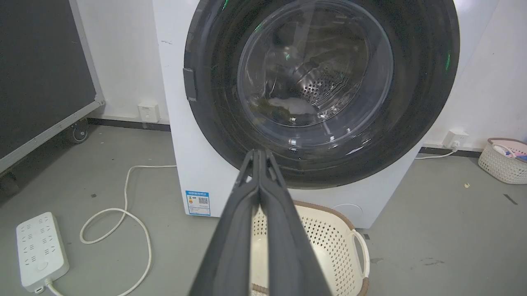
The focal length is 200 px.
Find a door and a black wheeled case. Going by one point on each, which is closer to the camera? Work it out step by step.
Door: pixel (416, 82), depth: about 36.4 cm
Black wheeled case: pixel (41, 82), depth: about 71.1 cm
Compare the depths: 36.4 < 71.1
Closer to the camera: door
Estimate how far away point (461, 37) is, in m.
0.354
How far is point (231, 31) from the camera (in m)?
0.356
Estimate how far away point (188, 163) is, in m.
0.537
